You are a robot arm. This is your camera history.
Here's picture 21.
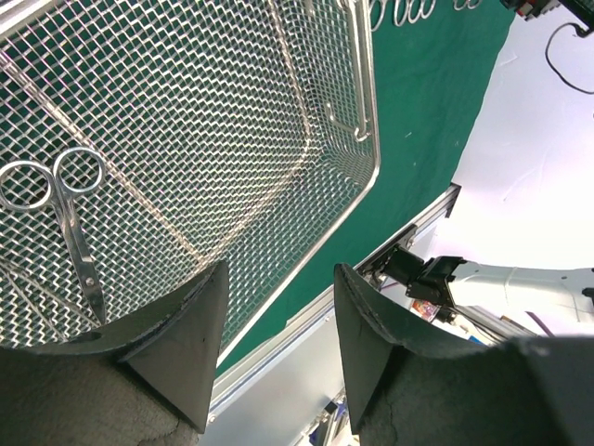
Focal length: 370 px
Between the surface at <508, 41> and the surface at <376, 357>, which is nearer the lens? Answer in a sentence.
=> Depth-wise, of the surface at <376, 357> and the surface at <508, 41>, the nearer is the surface at <376, 357>.
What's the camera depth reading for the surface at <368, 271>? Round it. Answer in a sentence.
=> The camera sees the surface at <368, 271> at a depth of 67 cm.
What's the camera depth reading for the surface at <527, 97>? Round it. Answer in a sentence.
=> Judging by eye, the surface at <527, 97> is 70 cm from the camera.
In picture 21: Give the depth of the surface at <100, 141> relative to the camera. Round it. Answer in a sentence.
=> Relative to the camera, the surface at <100, 141> sits at a depth of 20 cm.
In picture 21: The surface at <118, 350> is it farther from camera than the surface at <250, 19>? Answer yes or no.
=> No
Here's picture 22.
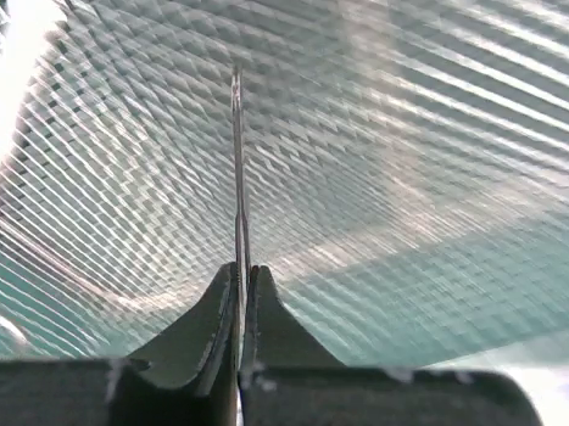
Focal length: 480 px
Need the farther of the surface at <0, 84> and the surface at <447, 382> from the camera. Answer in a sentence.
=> Comparing the surface at <447, 382> and the surface at <0, 84>, the more distant object is the surface at <0, 84>.
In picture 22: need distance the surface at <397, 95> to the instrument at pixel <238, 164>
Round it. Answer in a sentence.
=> From the surface at <397, 95> to the instrument at pixel <238, 164> it is 6 cm.
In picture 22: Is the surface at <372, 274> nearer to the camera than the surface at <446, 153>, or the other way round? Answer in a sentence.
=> Between the surface at <446, 153> and the surface at <372, 274>, the one that comes first in depth is the surface at <446, 153>.
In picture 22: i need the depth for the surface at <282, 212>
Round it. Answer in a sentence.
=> The surface at <282, 212> has a depth from the camera of 19 cm.
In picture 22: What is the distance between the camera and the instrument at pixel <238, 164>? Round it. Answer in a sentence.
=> The distance from the camera to the instrument at pixel <238, 164> is 17 cm.
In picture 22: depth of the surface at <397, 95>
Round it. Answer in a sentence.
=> The surface at <397, 95> is at a depth of 15 cm.
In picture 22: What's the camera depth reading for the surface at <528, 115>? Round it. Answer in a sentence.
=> Relative to the camera, the surface at <528, 115> sits at a depth of 16 cm.
